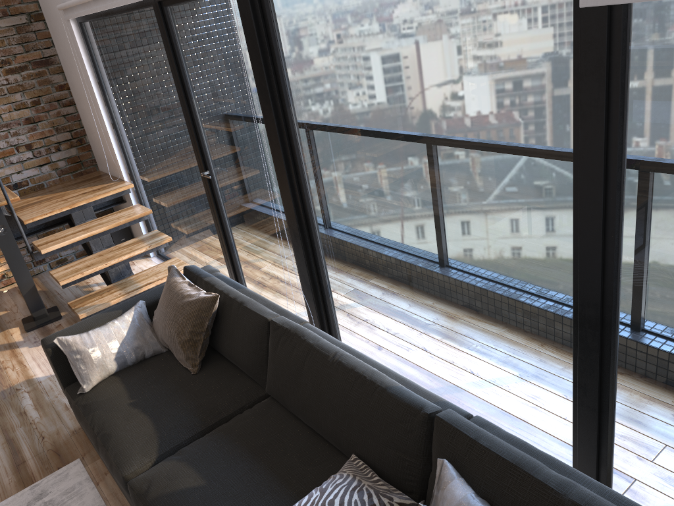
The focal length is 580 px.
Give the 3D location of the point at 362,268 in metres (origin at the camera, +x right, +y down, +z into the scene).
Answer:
(0.12, 0.03, 2.78)

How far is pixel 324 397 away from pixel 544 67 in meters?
1.35

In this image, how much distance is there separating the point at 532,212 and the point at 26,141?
474cm

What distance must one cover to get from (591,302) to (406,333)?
3.44 ft

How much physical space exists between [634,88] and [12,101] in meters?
5.05

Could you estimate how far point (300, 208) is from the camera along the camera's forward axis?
294cm

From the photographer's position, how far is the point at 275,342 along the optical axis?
8.15 feet

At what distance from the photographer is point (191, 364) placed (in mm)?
2844

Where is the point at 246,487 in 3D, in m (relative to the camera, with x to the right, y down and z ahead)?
(-0.33, 0.81, 2.11)

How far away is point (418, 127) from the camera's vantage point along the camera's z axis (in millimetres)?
2111

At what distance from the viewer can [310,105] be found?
2.58m

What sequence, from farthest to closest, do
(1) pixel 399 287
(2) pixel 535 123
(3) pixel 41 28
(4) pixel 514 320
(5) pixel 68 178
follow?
1. (5) pixel 68 178
2. (3) pixel 41 28
3. (1) pixel 399 287
4. (4) pixel 514 320
5. (2) pixel 535 123

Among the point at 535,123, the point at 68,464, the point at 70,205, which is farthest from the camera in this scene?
the point at 70,205

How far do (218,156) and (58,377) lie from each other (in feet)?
4.99

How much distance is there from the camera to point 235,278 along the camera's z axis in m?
4.05

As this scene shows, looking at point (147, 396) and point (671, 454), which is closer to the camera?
point (671, 454)

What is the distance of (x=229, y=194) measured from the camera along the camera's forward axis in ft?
11.9

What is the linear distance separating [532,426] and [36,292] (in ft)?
12.3

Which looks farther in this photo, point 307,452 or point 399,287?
point 399,287

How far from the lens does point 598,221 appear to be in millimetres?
1650

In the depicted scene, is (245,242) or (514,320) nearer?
(514,320)

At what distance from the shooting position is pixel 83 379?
2.86 metres

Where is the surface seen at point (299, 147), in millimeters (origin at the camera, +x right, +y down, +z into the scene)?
(-181, -546, 2795)
